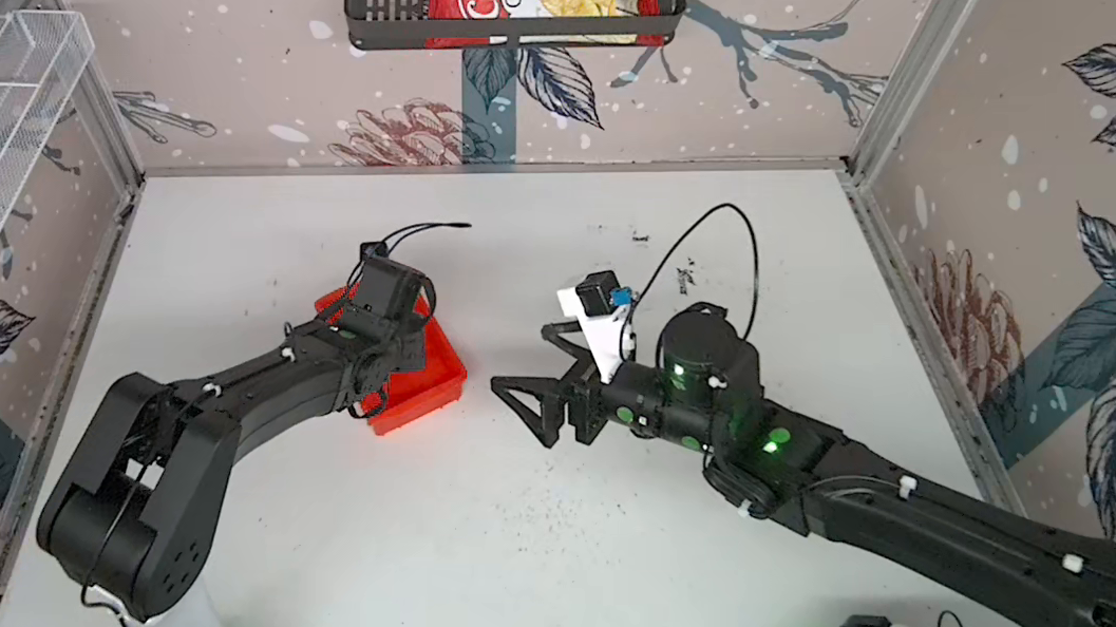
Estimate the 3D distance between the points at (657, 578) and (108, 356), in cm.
75.6
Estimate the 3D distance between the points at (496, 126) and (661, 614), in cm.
72.5
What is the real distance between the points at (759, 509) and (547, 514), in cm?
34.6
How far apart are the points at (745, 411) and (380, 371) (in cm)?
32.1
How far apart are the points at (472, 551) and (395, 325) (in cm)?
29.4
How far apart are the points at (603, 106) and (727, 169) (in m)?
0.248
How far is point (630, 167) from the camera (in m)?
1.271
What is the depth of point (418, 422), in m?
0.953
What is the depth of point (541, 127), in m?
1.228
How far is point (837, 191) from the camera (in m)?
1.215
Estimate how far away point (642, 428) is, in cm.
66.4
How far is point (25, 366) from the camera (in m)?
1.017
